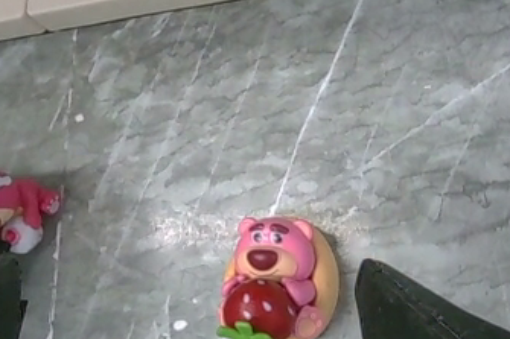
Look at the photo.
Robot, how far forward along the gripper's pointing direction is the pink bear toy near (0, 204) from your fingertips?
=> 5.0 inches.
What's the horizontal offset of the pink bear toy near (0, 204) from the tool tip in this view?
=> 4.4 inches to the left.
